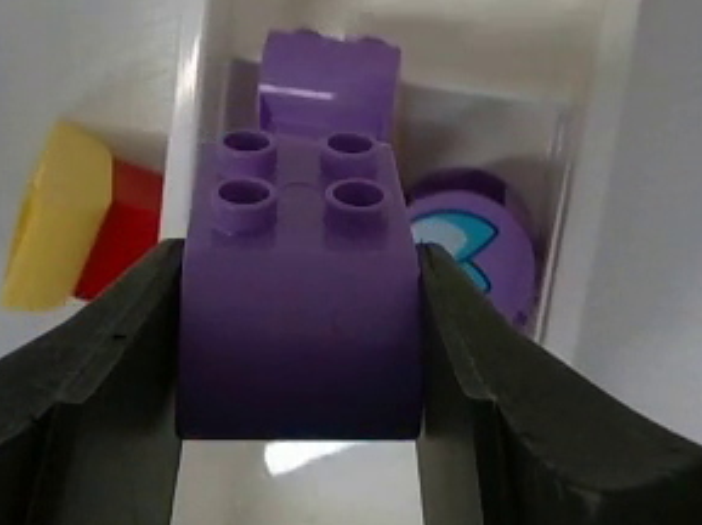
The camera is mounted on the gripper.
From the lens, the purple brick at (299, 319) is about 123mm away.
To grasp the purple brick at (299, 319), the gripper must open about 31mm.
